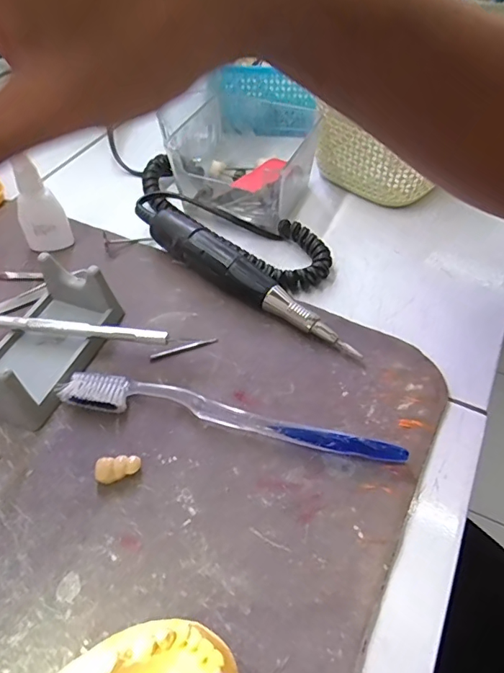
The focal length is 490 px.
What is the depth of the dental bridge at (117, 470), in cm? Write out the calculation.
Opposite edges: (94, 472), (141, 467)
Real span parallel to the image plane: about 2.4 cm
Span in pixels = sqrt((141 - 94)^2 + (472 - 467)^2) = 47 px
Distance = focal length * real span / span in pixels = 490 * 2.4 / 47 = 25.0 cm
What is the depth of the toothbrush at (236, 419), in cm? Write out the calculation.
Opposite edges: (61, 385), (402, 447)
Real span parallel to the image plane: about 19.1 cm
Span in pixels = sqrt((402 - 61)^2 + (447 - 385)^2) = 347 px
Distance = focal length * real span / span in pixels = 490 * 19.1 / 347 = 27.0 cm
